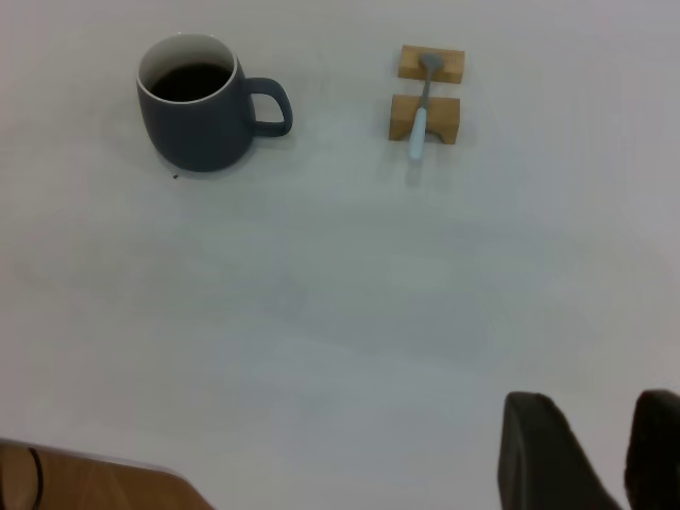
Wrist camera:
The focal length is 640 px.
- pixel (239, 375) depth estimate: 19 inches
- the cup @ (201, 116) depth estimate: 20 inches
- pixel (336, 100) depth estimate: 24 inches
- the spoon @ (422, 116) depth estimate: 22 inches
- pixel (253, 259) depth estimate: 20 inches
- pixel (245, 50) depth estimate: 25 inches
